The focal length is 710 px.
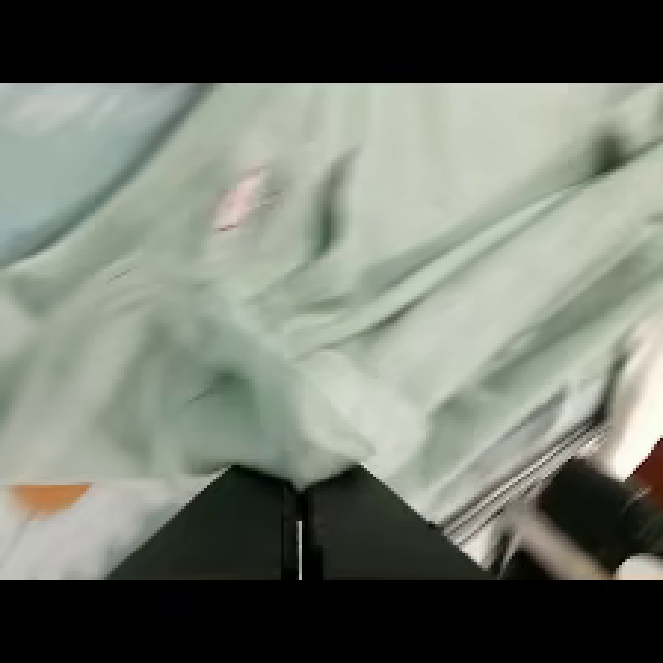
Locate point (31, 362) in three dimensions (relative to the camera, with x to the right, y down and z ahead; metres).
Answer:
(-0.092, 0.006, 0.235)

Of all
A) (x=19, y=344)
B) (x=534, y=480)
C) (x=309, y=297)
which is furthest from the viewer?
(x=534, y=480)

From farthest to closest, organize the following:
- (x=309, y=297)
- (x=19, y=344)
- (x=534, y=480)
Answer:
(x=534, y=480) → (x=309, y=297) → (x=19, y=344)

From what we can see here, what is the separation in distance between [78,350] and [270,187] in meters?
0.097

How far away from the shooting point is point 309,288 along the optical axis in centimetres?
32.3

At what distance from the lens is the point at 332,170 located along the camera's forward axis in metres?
0.302

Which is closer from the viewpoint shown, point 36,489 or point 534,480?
point 36,489

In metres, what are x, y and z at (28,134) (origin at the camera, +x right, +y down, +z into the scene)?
(-0.081, -0.060, 0.204)

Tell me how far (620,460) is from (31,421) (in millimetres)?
651

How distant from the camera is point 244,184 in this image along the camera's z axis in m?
0.270

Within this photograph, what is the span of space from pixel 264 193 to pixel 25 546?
16.3cm

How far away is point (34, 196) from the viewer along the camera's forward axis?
21.6cm

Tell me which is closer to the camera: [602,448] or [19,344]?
[19,344]

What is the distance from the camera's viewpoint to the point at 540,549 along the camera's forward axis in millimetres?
656

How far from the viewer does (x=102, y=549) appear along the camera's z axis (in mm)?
292

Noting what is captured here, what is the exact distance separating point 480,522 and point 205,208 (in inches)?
17.72

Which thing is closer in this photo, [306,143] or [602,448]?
[306,143]

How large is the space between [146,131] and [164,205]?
0.088ft

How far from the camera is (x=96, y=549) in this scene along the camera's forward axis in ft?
0.952

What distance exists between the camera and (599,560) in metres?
0.620

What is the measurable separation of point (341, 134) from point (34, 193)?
0.134 m

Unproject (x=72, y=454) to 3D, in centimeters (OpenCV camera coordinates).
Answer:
(-8.7, 4.1, 26.1)

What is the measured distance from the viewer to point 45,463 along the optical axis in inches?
10.01
